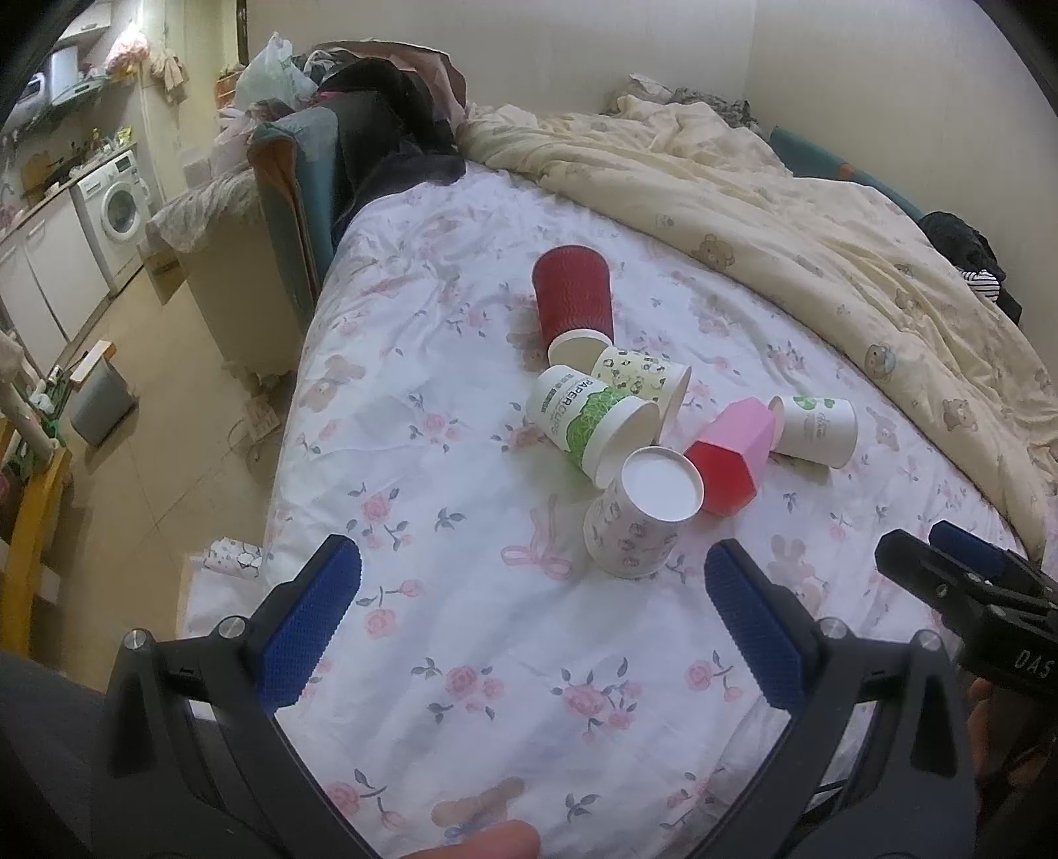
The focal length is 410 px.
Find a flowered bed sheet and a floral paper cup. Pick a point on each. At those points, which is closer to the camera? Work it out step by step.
Flowered bed sheet: at (494, 678), depth ≈ 20.3 cm
Floral paper cup: at (593, 421), depth ≈ 26.9 cm
Depths: 20.3 < 26.9
Closer to the camera: flowered bed sheet
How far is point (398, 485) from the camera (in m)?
0.283
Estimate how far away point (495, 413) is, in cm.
34.1
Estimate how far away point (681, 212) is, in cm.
54.2
